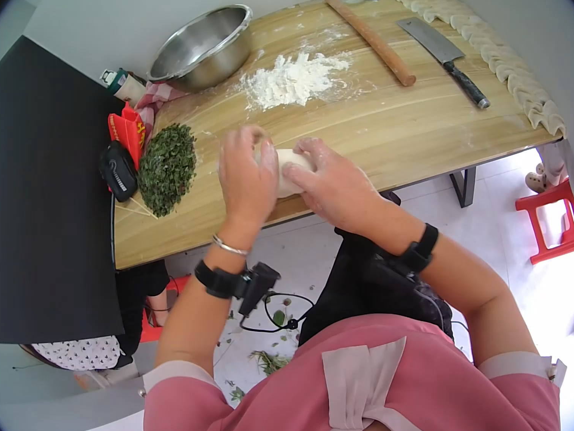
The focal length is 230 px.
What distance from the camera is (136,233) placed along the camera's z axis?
1.533ft

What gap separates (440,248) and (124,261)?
0.64 metres

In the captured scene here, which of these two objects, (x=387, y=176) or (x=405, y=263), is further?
(x=387, y=176)

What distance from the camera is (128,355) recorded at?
673mm

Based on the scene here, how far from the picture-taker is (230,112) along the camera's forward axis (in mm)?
439

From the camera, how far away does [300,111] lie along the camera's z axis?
1.258 ft

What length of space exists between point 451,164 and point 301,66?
331mm

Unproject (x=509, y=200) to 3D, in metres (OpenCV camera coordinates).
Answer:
(1.036, -0.076, 0.712)

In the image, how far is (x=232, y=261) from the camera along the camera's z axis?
278mm

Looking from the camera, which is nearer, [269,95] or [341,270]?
[269,95]

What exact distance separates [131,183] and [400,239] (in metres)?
0.57

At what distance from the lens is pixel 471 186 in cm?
74.8

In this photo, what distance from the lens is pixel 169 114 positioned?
51.8 centimetres

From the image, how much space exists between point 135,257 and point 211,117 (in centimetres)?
36.6

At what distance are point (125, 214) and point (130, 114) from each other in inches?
10.07

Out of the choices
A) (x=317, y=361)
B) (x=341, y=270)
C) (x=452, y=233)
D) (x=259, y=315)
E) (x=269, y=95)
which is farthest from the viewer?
(x=259, y=315)

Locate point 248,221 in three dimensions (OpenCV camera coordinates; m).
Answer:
(-0.046, 0.007, 0.278)

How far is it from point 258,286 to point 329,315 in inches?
10.11

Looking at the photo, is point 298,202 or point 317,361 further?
point 298,202

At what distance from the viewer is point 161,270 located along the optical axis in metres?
0.96

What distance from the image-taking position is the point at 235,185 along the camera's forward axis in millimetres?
275

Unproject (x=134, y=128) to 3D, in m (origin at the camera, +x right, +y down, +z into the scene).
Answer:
(-0.359, -0.206, 0.434)

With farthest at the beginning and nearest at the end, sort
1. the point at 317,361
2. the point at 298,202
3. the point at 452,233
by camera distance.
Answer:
the point at 452,233, the point at 298,202, the point at 317,361
